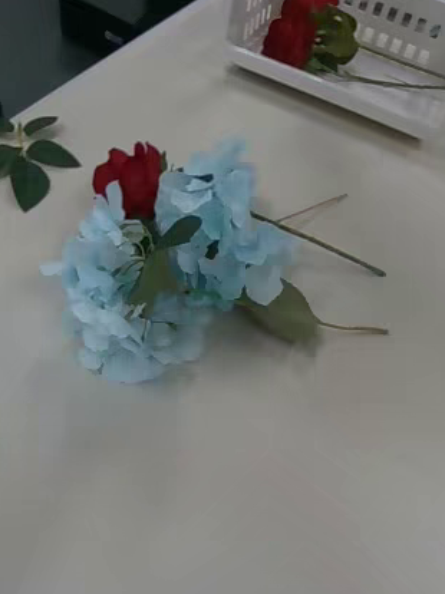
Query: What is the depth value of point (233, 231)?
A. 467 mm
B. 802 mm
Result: A.
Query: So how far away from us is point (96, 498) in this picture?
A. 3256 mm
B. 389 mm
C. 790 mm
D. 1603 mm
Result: B.
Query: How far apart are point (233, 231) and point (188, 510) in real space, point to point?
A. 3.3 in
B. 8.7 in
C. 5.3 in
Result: B.
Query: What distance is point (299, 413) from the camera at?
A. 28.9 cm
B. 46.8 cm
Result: B.
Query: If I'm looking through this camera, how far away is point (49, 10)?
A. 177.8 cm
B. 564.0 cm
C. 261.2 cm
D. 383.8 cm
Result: C.
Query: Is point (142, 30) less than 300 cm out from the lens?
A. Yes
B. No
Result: A.
